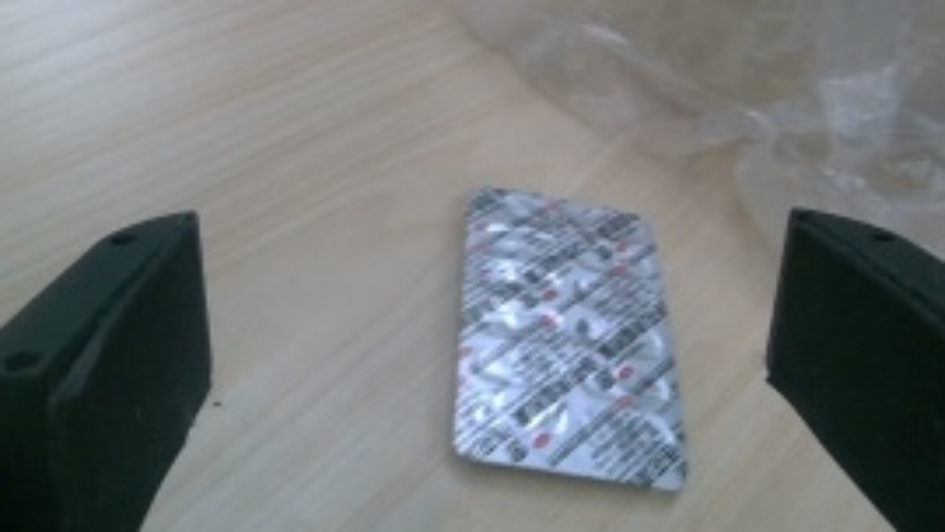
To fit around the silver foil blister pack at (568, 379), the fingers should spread 5.5 cm.
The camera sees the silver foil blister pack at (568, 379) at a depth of 18.9 cm.
